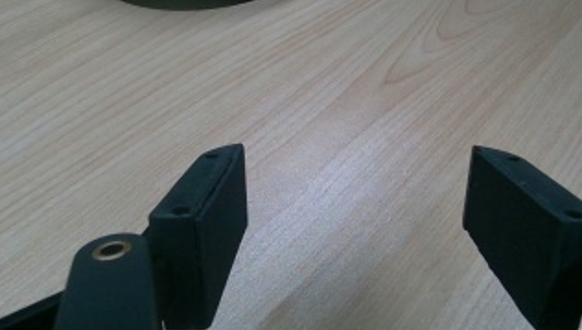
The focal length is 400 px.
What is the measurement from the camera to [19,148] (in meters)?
0.167

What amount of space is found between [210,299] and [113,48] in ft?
0.561

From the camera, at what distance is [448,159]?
0.497 ft

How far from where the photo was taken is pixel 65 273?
133 mm

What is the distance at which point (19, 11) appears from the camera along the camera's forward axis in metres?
0.229

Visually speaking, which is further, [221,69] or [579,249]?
[221,69]

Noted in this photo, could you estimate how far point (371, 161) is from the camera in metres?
0.153

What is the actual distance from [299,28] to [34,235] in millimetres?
147

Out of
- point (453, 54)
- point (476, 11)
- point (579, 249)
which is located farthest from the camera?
point (476, 11)

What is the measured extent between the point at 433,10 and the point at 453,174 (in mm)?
112

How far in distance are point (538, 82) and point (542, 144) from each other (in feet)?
0.128

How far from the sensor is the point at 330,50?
0.195 metres

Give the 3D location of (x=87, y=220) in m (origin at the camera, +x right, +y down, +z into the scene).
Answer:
(-0.070, 0.019, 0.145)

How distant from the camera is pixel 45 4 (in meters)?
0.232

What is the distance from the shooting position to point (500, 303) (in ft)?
0.387

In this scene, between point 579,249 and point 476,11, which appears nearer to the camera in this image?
point 579,249

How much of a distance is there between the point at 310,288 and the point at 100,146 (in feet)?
0.336

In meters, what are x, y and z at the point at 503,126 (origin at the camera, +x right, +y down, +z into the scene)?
(0.089, -0.016, 0.160)

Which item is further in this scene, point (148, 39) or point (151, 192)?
point (148, 39)

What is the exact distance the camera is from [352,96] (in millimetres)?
175

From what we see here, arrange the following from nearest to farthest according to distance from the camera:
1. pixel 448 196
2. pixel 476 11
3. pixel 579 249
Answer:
pixel 579 249 < pixel 448 196 < pixel 476 11

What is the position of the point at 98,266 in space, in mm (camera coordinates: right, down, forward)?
(-30, 16, 64)

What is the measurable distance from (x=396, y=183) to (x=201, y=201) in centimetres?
9.1
